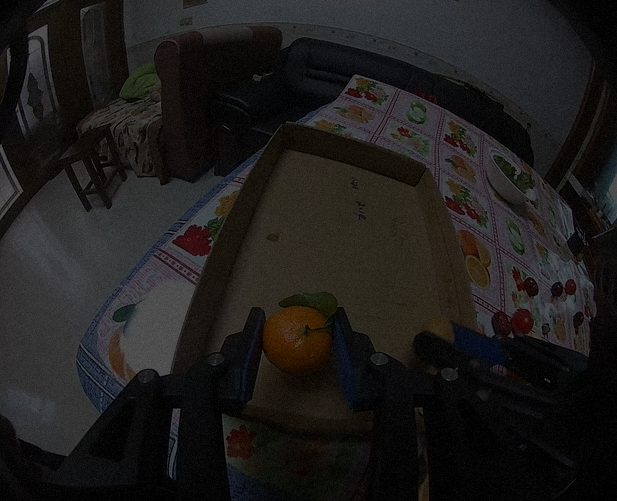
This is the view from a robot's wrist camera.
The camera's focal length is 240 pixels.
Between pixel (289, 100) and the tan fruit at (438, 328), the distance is 151.2 centimetres.
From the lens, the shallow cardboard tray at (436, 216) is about 23.9 centimetres away.
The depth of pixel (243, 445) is 11.2 centimetres.
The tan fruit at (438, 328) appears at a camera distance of 13.2 centimetres.
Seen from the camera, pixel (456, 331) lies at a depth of 12.9 centimetres.
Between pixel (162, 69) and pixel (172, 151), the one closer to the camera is pixel (162, 69).
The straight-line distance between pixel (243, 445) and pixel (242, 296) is 10.9 centimetres.
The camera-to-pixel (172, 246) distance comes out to 19.3 centimetres.
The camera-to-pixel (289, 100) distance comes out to 125.9 centimetres.
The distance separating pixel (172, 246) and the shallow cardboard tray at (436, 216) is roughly 27.9 centimetres.
